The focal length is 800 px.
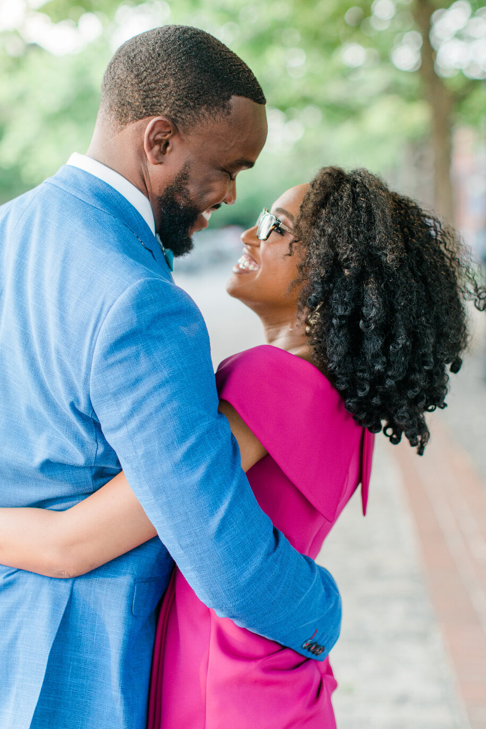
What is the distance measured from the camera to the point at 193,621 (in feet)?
5.21

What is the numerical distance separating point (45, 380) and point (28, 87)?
677 inches

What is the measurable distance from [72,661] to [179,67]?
3.80 ft

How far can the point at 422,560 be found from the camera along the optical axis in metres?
5.49

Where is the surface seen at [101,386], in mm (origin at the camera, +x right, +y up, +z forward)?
(-240, -38, 1367)

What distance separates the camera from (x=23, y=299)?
1505mm

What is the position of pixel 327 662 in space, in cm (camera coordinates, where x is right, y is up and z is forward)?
(19, -68, 182)

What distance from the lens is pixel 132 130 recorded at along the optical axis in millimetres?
1605

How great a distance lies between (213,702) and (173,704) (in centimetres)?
10

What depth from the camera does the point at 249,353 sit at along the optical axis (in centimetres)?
162

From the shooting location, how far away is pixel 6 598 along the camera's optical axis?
1540 mm

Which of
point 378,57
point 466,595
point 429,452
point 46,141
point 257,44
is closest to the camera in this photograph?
point 466,595

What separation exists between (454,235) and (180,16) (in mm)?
9717

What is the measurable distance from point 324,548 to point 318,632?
4444 mm

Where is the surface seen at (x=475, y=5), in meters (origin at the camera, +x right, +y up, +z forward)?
(3.89, 6.01, 13.43)

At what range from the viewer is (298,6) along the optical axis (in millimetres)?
11110

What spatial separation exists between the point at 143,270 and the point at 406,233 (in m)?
0.67

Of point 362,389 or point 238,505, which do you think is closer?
point 238,505

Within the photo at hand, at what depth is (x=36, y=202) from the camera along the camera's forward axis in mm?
1555

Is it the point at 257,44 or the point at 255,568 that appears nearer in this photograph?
the point at 255,568

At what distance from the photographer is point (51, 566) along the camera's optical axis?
1488 millimetres

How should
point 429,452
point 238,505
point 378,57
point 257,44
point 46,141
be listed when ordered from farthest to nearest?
point 46,141 > point 378,57 > point 257,44 > point 429,452 > point 238,505

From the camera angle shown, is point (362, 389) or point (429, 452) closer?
point (362, 389)
